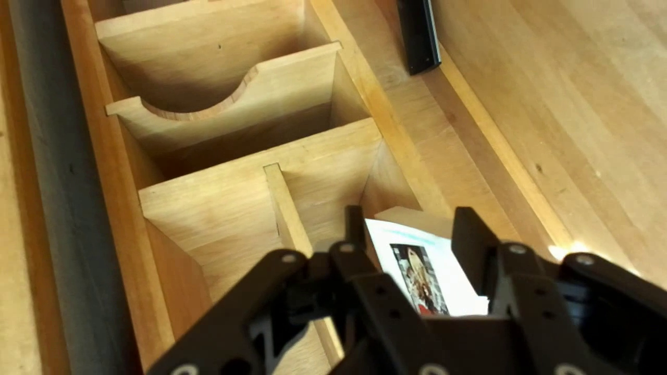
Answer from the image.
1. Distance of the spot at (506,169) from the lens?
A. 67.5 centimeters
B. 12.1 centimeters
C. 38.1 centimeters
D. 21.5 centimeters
C
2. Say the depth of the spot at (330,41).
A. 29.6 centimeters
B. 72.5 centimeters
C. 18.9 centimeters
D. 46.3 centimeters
A
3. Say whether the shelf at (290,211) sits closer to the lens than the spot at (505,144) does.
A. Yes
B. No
A
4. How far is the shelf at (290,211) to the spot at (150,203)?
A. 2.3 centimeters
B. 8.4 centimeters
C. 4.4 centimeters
B
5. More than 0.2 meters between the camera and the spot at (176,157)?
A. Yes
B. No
A
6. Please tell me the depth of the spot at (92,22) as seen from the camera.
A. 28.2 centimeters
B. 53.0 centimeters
A
